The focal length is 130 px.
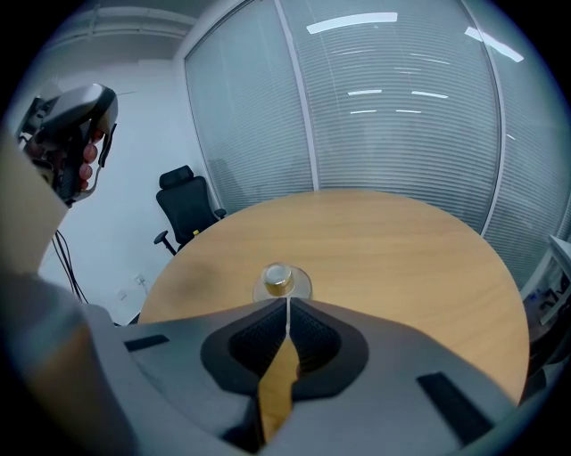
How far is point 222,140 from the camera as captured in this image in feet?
3.000

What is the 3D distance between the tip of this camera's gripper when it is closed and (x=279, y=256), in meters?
0.192

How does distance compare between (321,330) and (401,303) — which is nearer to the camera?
(321,330)

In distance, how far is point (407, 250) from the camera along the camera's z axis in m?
0.227

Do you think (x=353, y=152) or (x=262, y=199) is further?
(x=262, y=199)

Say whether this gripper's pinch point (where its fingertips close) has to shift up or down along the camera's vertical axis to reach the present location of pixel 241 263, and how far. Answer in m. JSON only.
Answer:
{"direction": "down", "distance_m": 0.024}

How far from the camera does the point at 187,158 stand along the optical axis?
1.140 metres

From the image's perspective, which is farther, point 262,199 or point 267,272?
point 262,199

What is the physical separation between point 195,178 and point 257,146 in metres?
0.803

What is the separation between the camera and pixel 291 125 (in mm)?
657

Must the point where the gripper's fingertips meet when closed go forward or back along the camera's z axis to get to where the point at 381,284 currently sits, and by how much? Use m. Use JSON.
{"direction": "forward", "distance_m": 0.077}

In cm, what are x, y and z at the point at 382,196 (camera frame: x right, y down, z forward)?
(43.1, -15.4, 52.9)

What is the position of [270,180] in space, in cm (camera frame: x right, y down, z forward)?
(-11.9, -35.8, 92.6)

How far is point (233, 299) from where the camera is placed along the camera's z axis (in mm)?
213

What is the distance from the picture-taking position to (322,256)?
271 millimetres

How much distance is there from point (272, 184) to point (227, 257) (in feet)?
2.391

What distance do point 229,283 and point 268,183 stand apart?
83.0 centimetres

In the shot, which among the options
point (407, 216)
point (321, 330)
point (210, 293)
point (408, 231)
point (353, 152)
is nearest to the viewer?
point (321, 330)

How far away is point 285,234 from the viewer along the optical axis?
382 millimetres

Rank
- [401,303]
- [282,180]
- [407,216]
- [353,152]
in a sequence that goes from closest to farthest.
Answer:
[401,303], [407,216], [353,152], [282,180]

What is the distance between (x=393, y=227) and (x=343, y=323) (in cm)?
35.9

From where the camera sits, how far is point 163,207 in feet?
3.385

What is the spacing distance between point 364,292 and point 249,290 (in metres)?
0.194

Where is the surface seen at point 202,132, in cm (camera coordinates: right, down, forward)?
(-77.2, -89.9, 95.0)

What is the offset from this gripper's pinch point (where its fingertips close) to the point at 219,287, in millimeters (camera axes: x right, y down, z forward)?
(-129, 62, 136)

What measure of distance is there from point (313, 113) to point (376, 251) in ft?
2.450

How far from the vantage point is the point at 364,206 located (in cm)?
46.2
